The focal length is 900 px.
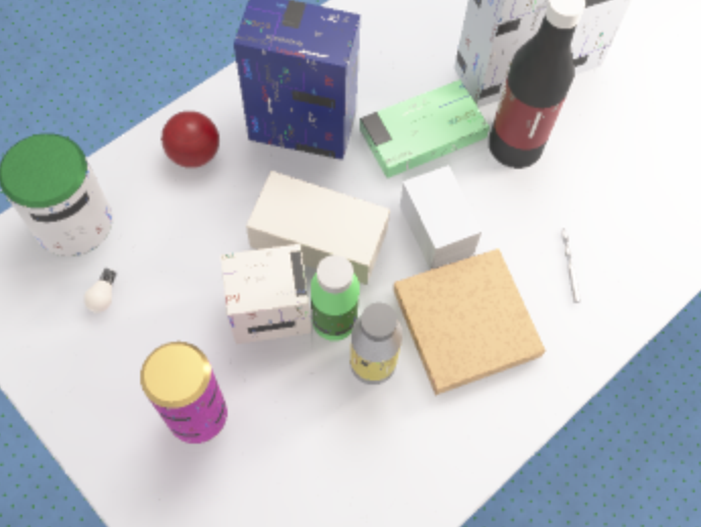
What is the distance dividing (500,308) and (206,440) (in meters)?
0.29

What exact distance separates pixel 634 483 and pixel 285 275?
106.5 centimetres

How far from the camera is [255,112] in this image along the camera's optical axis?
88.7 cm

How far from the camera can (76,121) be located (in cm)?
188.0

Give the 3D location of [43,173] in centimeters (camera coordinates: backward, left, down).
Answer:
(-79.5, 26.2, -7.7)

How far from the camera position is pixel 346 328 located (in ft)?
2.73

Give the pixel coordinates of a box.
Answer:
(267,294)

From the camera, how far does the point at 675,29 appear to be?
1.01 metres

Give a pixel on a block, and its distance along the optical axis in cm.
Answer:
[439,216], 85.2 cm

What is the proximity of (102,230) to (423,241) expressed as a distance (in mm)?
306

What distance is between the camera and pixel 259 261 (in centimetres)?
79.9

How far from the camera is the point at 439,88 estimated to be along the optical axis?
3.096 ft

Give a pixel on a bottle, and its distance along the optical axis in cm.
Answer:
(537, 84), 80.1 cm

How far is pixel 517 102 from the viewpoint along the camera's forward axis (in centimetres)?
83.6

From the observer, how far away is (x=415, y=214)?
0.87m

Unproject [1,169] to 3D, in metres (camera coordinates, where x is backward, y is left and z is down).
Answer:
(-0.796, 0.298, -0.081)

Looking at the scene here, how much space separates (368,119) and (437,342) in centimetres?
24.9
